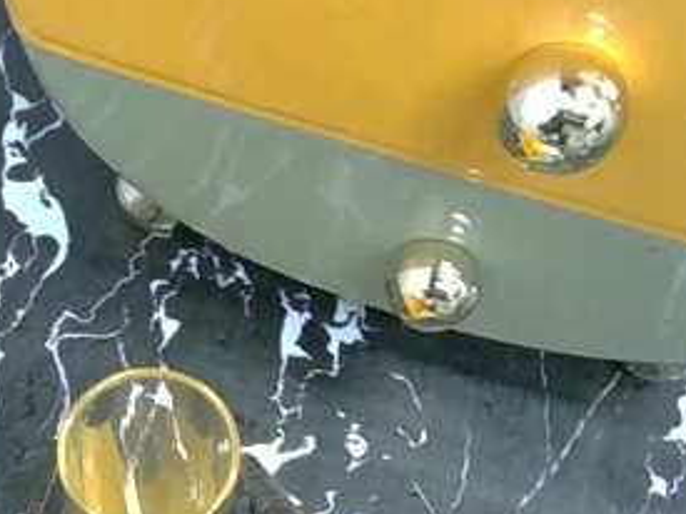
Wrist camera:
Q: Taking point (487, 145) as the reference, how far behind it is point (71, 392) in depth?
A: Approximately 70 mm
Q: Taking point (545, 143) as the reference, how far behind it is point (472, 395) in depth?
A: Approximately 125 mm
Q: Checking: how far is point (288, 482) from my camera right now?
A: Approximately 300 mm
